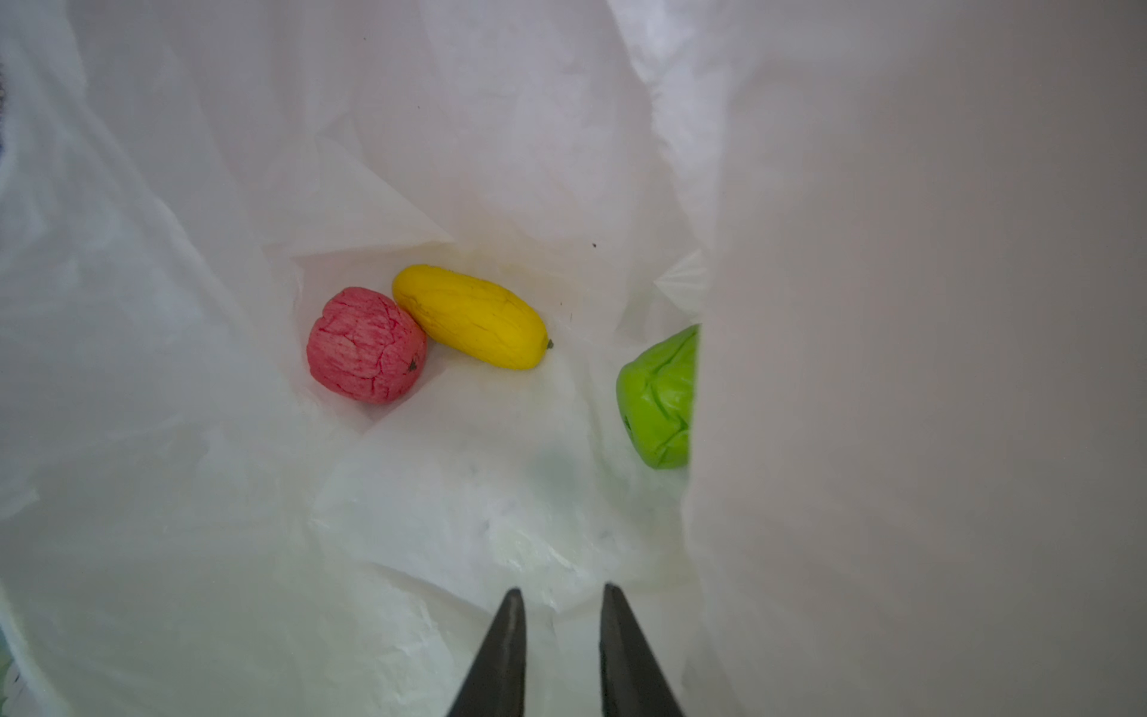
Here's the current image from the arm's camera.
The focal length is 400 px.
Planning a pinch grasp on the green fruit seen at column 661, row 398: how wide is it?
Approx. 0.045 m.
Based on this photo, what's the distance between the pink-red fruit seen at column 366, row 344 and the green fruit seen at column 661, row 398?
Approx. 0.177 m.
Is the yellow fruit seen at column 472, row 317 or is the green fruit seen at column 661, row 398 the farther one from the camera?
The yellow fruit.
